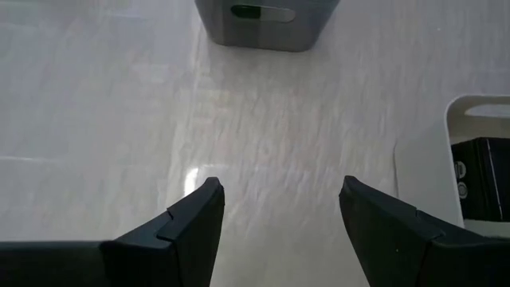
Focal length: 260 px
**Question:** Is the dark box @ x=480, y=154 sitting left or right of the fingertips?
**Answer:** Right!

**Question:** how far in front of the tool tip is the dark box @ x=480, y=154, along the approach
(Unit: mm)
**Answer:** I'd say 69 mm.

